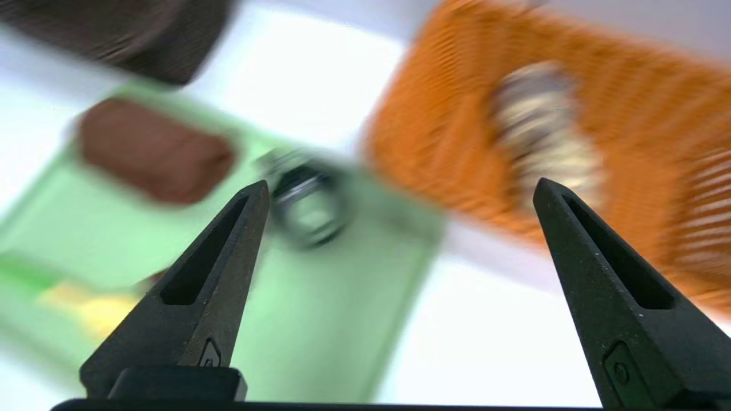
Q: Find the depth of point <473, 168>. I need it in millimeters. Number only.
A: 347
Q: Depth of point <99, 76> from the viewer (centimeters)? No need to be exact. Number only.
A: 42
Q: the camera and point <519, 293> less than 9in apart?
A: no
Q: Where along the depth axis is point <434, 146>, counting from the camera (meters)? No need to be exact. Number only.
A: 0.35
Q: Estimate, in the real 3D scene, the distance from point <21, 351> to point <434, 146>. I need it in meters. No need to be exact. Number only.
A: 0.41
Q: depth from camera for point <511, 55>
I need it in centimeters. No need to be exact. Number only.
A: 34
